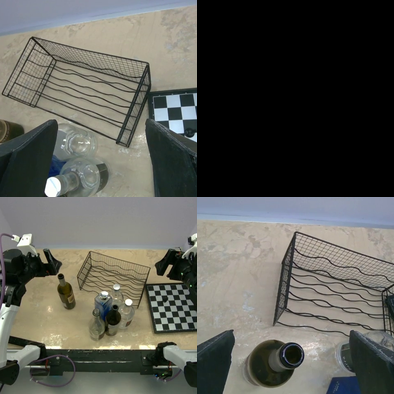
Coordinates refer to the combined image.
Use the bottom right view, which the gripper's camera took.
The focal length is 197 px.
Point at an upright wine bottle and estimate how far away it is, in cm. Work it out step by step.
Location: (261, 370)
Edge pixels: (271, 387), (278, 340)
Apparent size = √((278 - 271)² + (387 - 340)²) = 48 px
Physical size ≈ 6.9 cm
Distance from the camera = focal length · physical size / apparent size = 197 · 6.9 / 48 = 28.3 cm
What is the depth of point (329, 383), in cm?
51.5
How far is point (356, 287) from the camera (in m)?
0.667
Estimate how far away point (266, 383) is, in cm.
29.0
